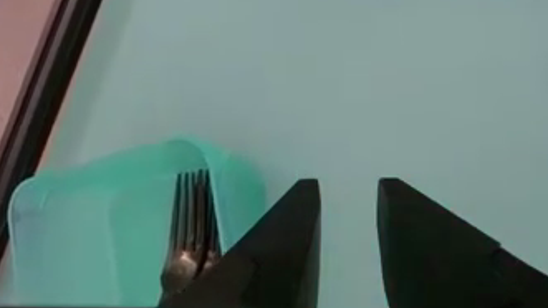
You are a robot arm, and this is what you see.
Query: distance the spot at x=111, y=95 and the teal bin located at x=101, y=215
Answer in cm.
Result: 7.8 centimetres
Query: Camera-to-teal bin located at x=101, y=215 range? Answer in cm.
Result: 34.2 centimetres
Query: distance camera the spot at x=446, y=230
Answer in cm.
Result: 8.1 centimetres
